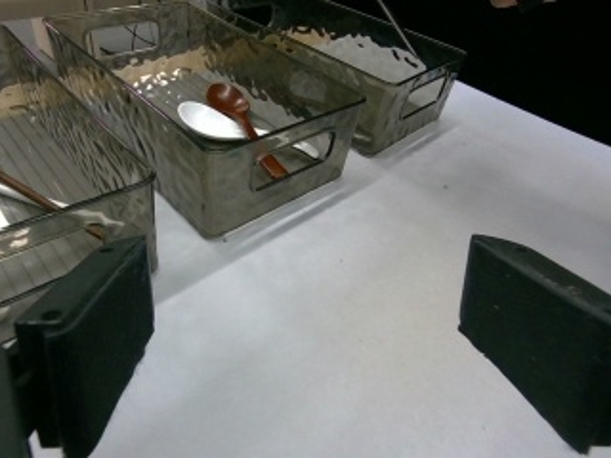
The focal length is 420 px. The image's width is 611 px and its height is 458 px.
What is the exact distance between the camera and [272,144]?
27.5cm

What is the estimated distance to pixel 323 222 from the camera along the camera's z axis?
1.089ft

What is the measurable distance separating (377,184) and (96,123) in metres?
0.238

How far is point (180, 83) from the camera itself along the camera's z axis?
18.17 inches

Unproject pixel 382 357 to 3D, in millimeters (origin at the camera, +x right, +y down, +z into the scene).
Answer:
(46, 77, 250)

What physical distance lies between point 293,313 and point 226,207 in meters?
0.085

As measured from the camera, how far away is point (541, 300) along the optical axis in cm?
7.6

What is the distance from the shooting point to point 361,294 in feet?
0.932

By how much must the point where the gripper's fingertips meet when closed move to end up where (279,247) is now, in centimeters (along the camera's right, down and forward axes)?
(-2.0, 0.6, 18.9)

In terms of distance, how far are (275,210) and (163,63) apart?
0.258 metres

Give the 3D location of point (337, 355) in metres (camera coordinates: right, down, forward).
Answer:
(0.018, 0.075, 0.245)

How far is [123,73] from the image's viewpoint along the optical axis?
1.418 feet

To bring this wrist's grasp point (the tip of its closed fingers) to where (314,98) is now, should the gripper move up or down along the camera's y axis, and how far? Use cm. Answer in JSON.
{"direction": "up", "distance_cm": 12.3}

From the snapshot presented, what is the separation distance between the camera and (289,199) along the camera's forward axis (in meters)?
0.337

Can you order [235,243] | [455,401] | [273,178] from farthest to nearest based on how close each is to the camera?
[273,178] > [235,243] > [455,401]

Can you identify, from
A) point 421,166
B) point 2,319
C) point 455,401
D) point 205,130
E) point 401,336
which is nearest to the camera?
point 2,319

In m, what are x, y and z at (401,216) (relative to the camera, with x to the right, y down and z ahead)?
(0.080, -0.010, 0.355)

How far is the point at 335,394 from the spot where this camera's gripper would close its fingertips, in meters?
0.141

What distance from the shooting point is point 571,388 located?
72 mm

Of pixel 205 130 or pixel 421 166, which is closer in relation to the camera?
pixel 205 130

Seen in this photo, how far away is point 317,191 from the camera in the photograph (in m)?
0.359

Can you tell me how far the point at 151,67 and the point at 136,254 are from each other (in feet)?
1.417

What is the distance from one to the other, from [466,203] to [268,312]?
0.224m

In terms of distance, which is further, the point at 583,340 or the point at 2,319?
the point at 2,319

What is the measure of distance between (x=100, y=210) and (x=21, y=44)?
0.211 meters

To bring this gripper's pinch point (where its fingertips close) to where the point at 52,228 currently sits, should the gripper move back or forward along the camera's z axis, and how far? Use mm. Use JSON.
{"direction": "forward", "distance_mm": 74}

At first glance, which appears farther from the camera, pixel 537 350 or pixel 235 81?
pixel 235 81
